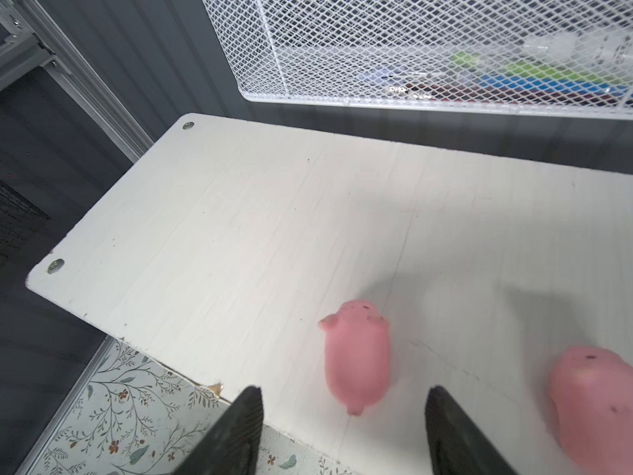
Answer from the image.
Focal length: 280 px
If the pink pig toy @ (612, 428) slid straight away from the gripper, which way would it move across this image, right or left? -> Right
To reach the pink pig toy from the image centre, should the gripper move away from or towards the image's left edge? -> Away from
